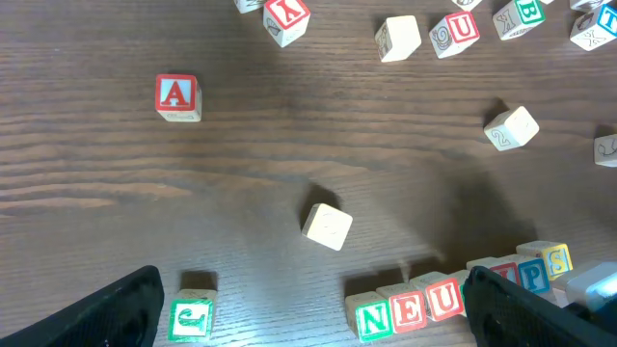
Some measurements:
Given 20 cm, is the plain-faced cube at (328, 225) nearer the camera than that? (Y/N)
N.
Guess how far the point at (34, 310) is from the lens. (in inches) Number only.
9.4
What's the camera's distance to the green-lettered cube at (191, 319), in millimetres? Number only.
230
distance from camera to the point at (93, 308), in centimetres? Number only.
7.1
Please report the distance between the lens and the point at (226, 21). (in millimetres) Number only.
293
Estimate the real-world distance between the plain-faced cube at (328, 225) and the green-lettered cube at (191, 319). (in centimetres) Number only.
12.5
